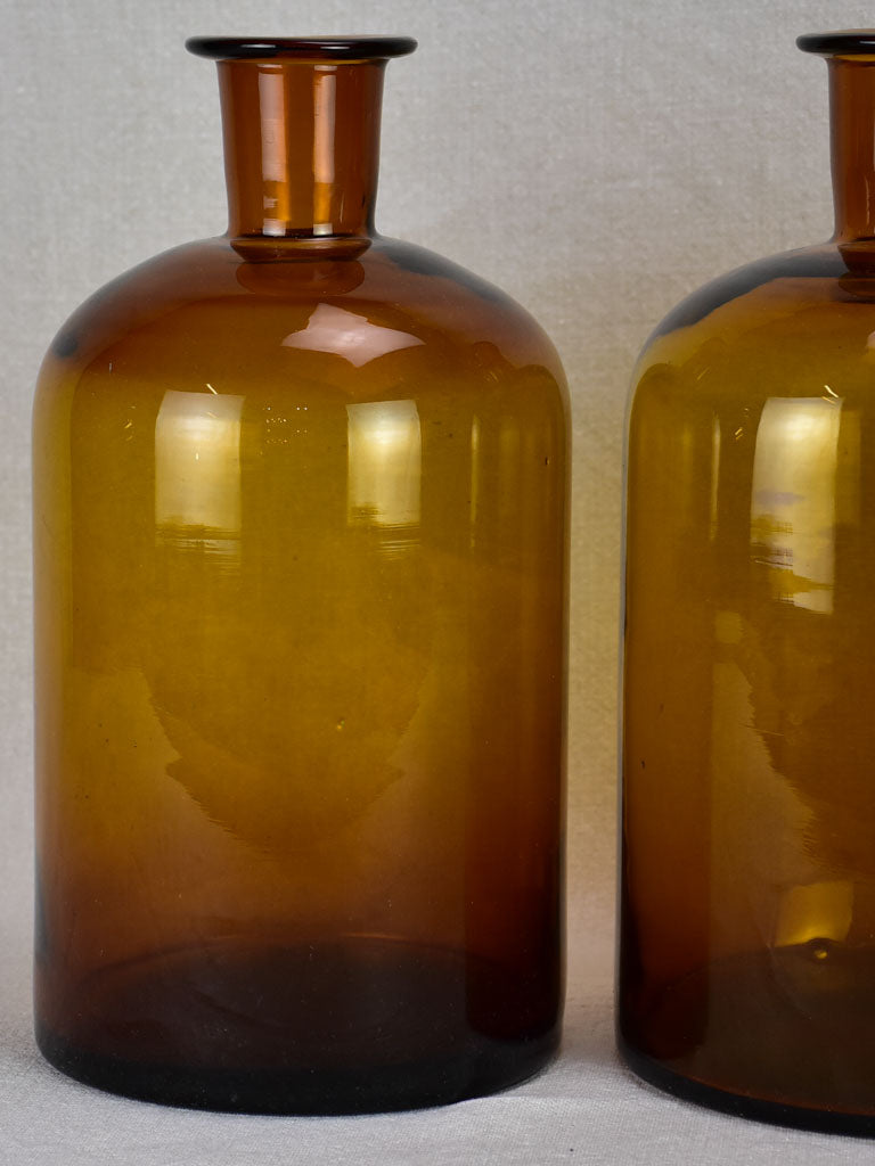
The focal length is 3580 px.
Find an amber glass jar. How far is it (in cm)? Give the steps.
Pixel: (296, 642)
Edges: (296, 47), (296, 1108)
Apparent span = 1108 - 47 = 1061 px
Actual span ≈ 32.0 cm
Distance from the camera = focal length * actual span / apparent span = 3580 * 32.0 / 1061 = 108.0 cm
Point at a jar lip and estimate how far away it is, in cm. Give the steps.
Pixel: (300, 48)
Edges: (186, 46), (415, 48)
Apparent span = sqrt((415 - 186)^2 + (48 - 46)^2) = 229 px
Actual span ≈ 6.9 cm
Distance from the camera = focal length * actual span / apparent span = 3580 * 6.9 / 229 = 107.9 cm
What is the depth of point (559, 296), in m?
1.31
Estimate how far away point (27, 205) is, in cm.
133.4
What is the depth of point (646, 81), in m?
1.29
